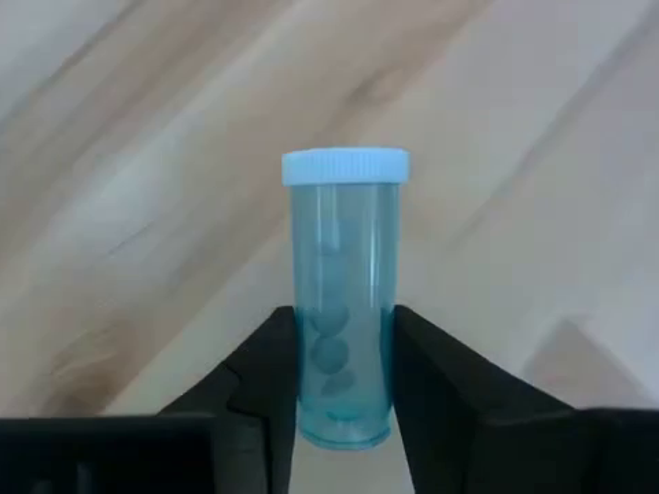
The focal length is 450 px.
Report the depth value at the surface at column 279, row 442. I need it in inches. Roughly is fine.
3 in

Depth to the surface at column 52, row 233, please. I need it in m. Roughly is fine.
0.12 m

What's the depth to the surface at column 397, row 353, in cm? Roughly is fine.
9 cm

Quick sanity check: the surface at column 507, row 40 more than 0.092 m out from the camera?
Yep

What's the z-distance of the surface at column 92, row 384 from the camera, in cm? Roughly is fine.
12 cm

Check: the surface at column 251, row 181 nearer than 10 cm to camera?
Nope

